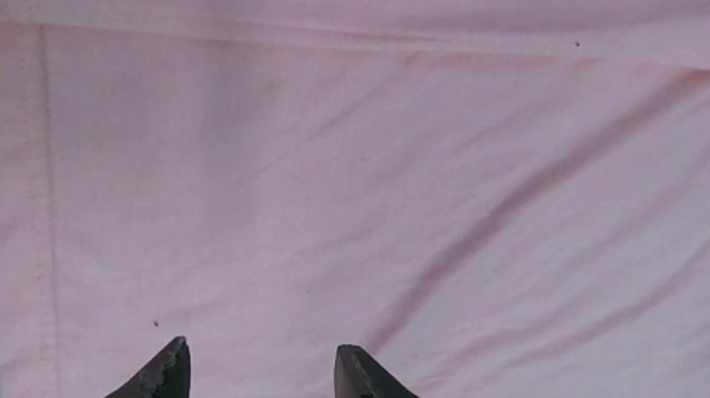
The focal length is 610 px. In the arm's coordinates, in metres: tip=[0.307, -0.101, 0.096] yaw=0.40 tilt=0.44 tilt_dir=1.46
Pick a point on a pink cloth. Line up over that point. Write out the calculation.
Pink cloth: pixel (457, 140)
Going straight down, the gripper lands at: (215, 222)
Offset right in the picture: about 0.092 m
Offset up in the picture: about 0.025 m
Picture right, in the arm's axes = (cos(yaw), sin(yaw)) = (cos(0.40), sin(0.40)) = (0.921, 0.389)
Picture up, in the arm's axes = (-sin(yaw), cos(yaw)) = (-0.389, 0.921)
Move = offset right * picture right + offset up * picture up = 0.092 * (0.921, 0.389) + 0.025 * (-0.389, 0.921) = (0.075, 0.059) m
Goal = tip + move = (0.307, -0.101) + (0.075, 0.059) = (0.382, -0.042) m
Length of the move = sqrt(0.075^2 + 0.059^2) = 0.095 m
Lined up to begin with (within 0.02 m)? 0.095 >= 0.02, so no
